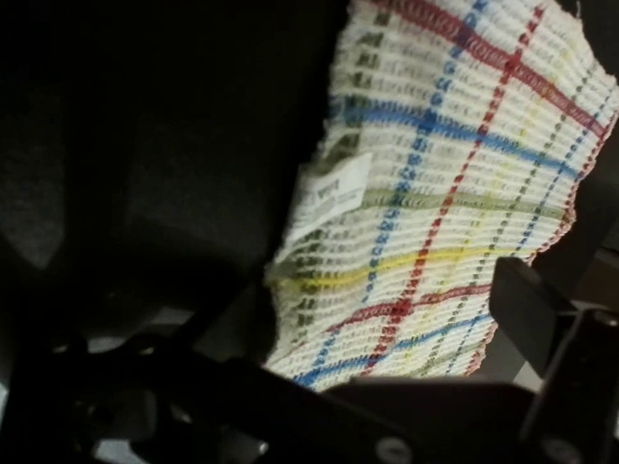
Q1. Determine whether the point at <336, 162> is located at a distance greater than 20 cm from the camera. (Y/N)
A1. N

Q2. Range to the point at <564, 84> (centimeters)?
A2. 24 cm

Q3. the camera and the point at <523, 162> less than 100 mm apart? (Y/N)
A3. N

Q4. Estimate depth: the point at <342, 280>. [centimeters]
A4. 17 cm

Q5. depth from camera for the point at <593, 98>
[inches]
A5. 11 in

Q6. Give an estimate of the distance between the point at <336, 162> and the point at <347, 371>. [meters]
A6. 0.11 m

